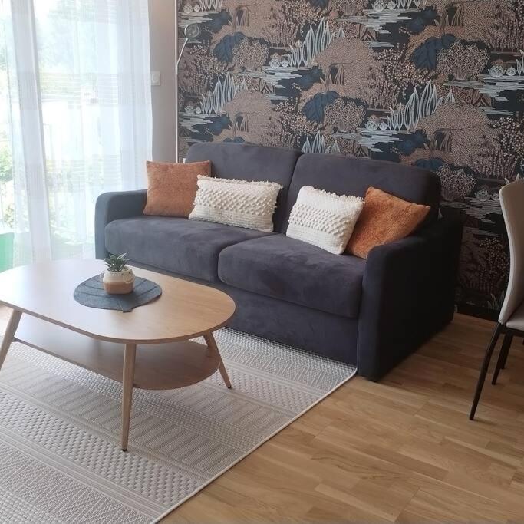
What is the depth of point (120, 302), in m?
2.54
